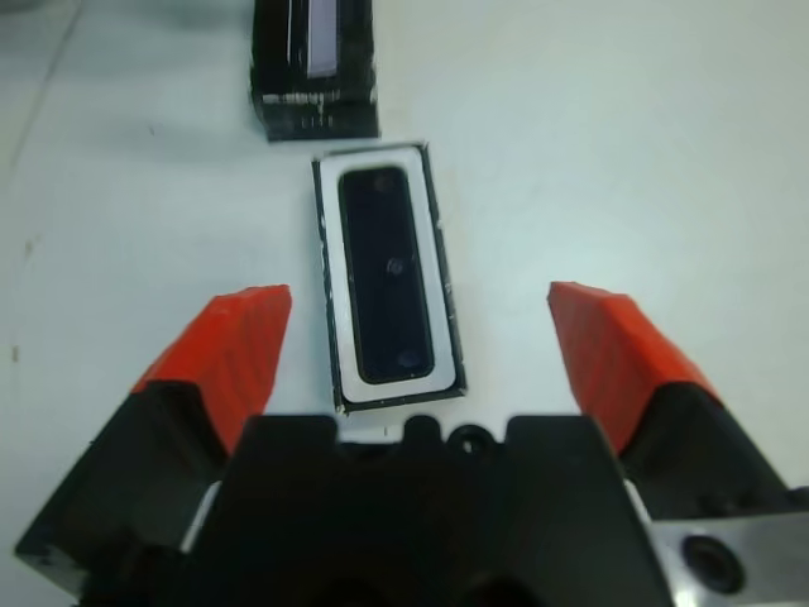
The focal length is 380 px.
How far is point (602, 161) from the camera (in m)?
0.182
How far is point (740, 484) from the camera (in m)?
0.059
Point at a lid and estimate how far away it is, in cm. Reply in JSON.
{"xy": [314, 70], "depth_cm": 15.6}
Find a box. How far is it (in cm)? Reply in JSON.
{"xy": [331, 291], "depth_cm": 14.4}
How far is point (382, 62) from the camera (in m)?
0.187
